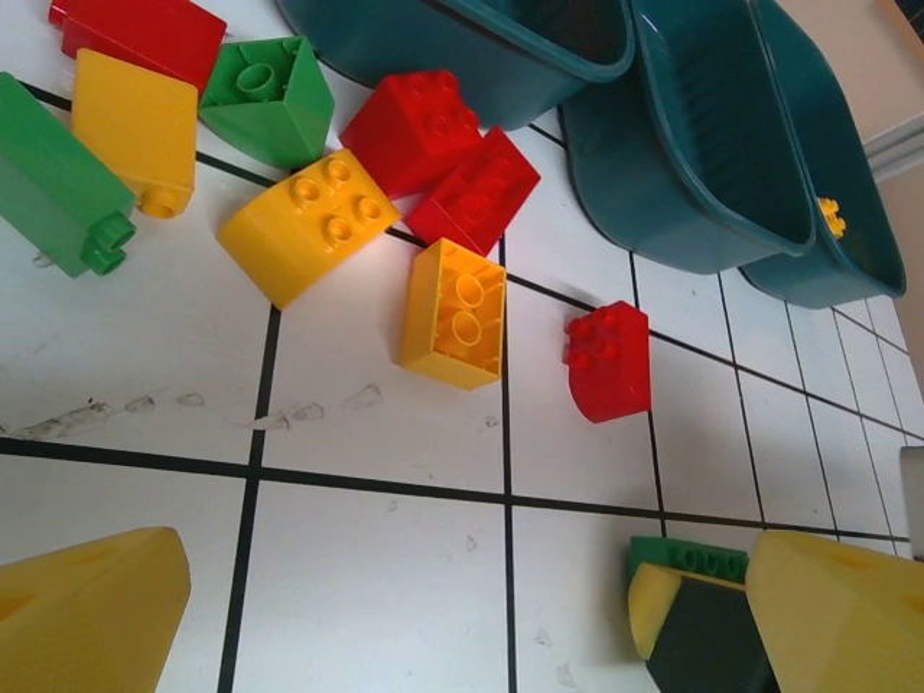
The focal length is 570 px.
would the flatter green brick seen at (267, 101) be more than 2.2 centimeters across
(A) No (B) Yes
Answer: (B)
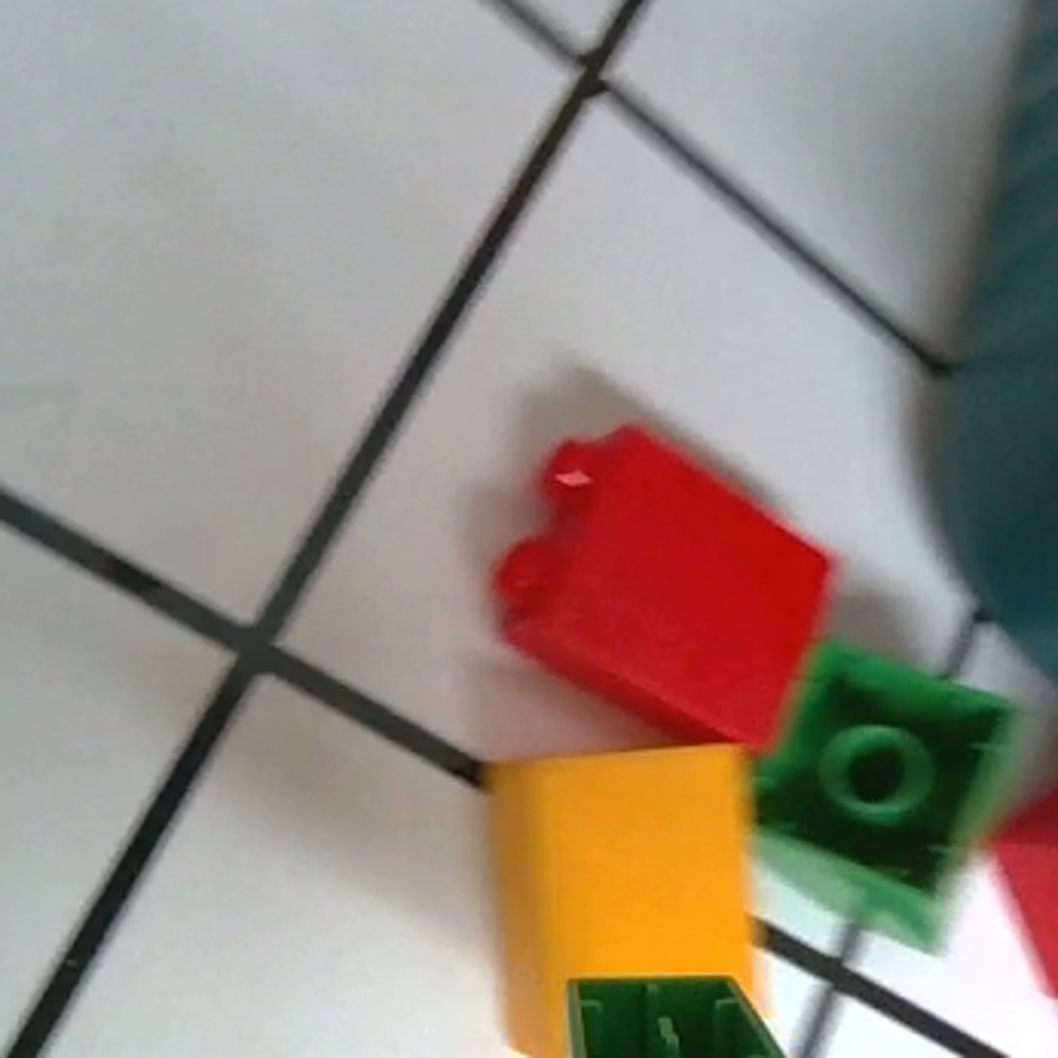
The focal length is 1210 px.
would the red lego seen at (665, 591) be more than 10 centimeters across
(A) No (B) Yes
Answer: (A)
